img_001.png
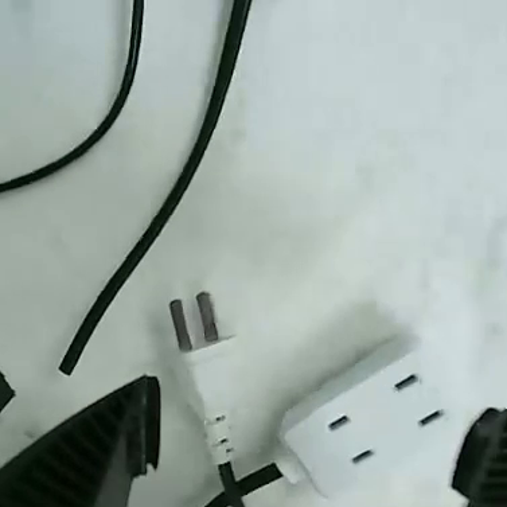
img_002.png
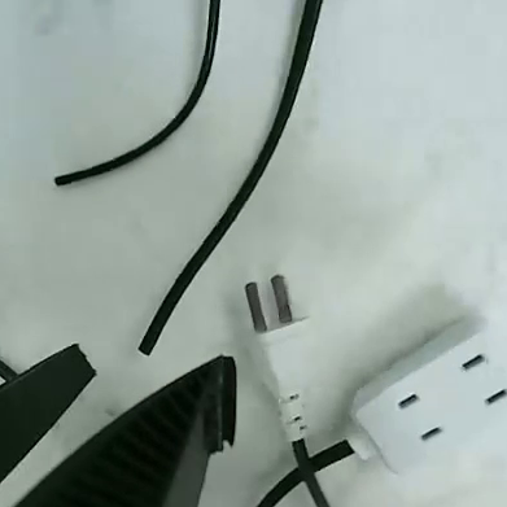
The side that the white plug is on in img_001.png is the right.
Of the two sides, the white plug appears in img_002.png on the right.
